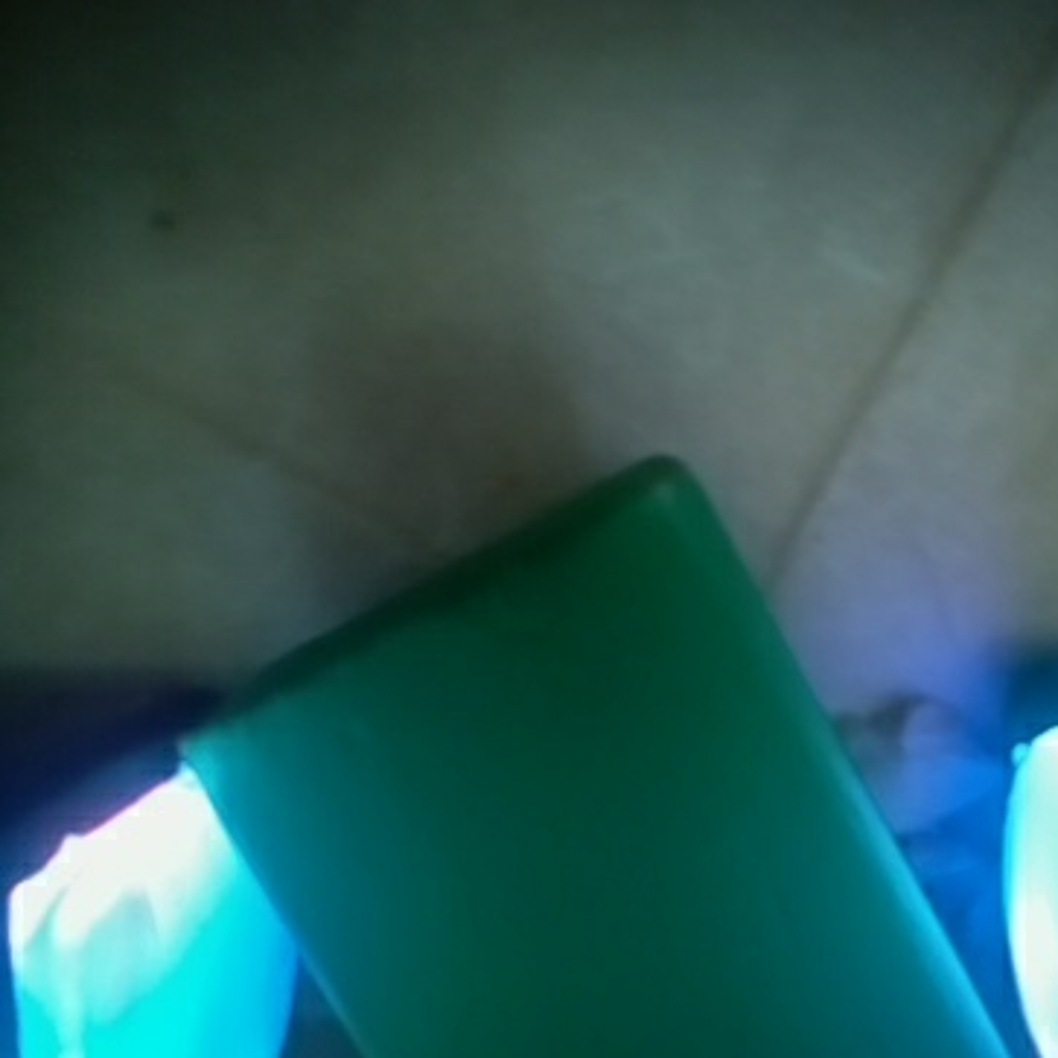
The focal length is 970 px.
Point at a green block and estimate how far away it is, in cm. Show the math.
Position in the image: (558, 826)
Opposite edges: (353, 1036), (848, 764)
Span in pixels = √((848 - 353)² + (1036 - 764)²) = 565 px
Real span ≈ 2.8 cm
Distance from the camera = focal length × real span / span in pixels = 970 × 2.8 / 565 = 4.8 cm
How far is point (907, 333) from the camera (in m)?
0.07
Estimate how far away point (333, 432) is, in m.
0.07
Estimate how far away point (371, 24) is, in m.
0.07
